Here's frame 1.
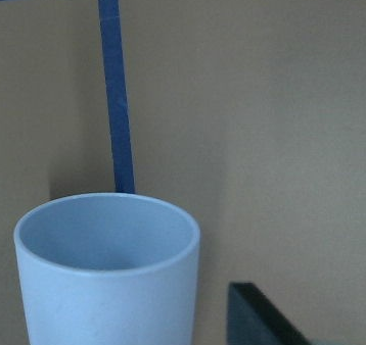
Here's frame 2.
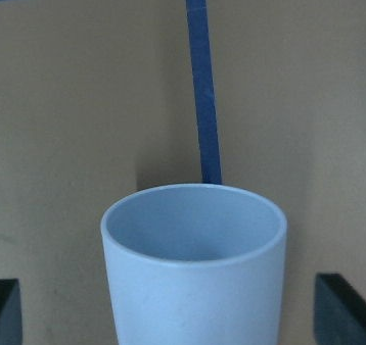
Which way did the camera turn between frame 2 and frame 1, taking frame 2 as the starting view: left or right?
right

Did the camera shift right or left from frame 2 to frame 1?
right

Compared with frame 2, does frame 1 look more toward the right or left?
right

